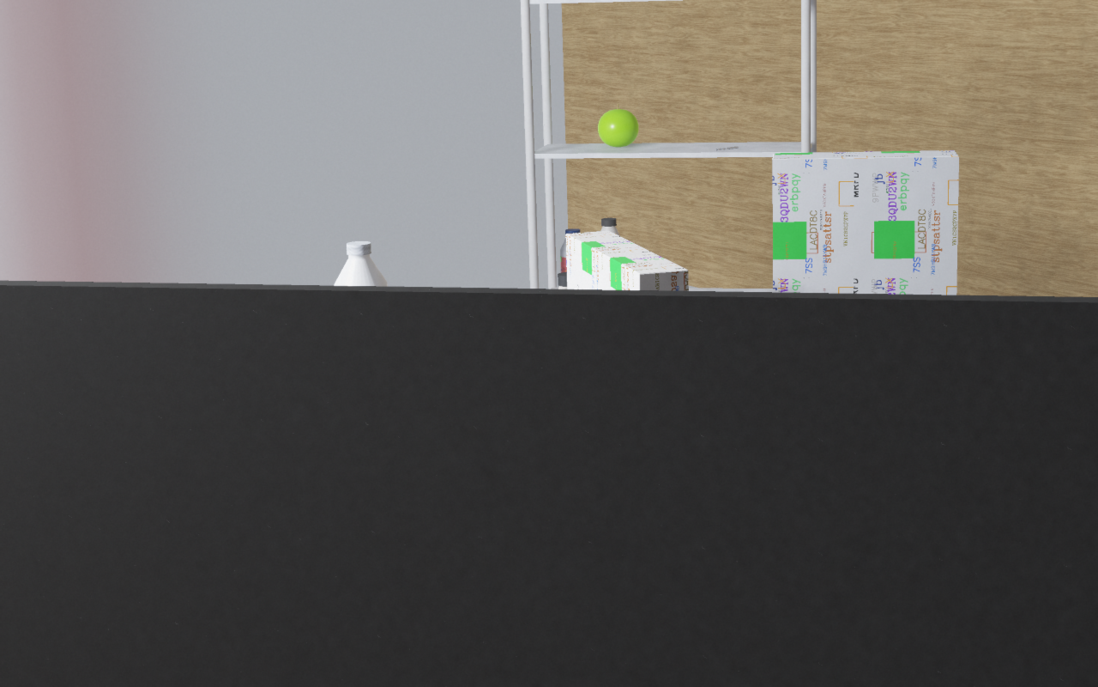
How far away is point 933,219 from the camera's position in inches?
77.88

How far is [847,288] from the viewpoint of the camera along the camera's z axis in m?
2.007

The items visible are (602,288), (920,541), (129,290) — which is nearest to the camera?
(920,541)

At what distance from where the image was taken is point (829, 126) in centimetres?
603.8

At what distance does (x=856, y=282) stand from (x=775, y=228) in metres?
0.108

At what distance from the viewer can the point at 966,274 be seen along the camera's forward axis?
560.9cm

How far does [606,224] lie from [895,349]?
2.292 m

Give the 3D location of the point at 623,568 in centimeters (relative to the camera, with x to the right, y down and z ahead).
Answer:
(5.7, 17.4, 140.0)

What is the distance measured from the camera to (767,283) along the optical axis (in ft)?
21.090

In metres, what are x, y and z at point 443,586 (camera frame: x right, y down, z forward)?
(-0.084, 0.193, 1.440)

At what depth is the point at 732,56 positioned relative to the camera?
6.410 meters

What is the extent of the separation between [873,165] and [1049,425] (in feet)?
2.366

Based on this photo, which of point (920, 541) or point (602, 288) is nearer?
point (920, 541)

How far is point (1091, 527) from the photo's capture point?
1.307 metres

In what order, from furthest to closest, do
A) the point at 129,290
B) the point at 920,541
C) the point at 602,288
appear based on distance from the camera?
the point at 602,288 > the point at 129,290 > the point at 920,541

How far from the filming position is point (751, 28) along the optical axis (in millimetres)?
6302

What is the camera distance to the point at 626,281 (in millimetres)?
1844

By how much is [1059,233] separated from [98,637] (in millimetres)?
4221

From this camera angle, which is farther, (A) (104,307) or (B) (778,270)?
(B) (778,270)

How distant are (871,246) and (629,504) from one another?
0.711 metres

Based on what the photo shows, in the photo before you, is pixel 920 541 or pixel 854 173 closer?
pixel 920 541

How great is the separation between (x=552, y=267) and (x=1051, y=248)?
7.177ft

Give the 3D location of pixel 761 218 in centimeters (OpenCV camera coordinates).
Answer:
(74.9, -44.0, 640.4)
